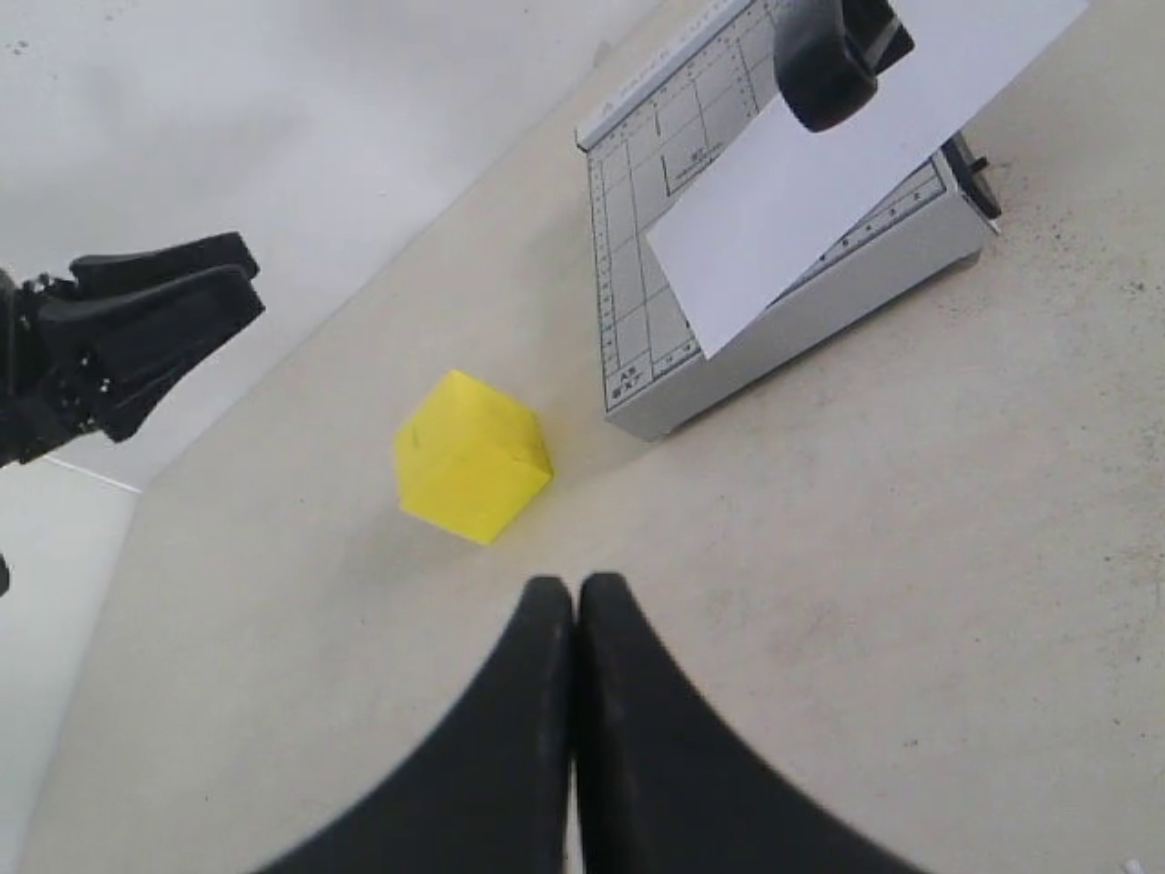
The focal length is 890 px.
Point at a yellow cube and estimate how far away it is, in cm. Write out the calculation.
Location: (470, 450)
Edge pixels: (421, 517), (518, 403)
Size in the image = sqrt((518 - 421)^2 + (517 - 403)^2) = 150 px
Actual size: about 8.4 cm
Distance = focal length * actual size / size in the image = 890 * 8.4 / 150 = 49.8 cm
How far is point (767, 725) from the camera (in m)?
0.329
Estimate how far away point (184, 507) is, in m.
0.982
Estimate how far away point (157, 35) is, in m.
0.648
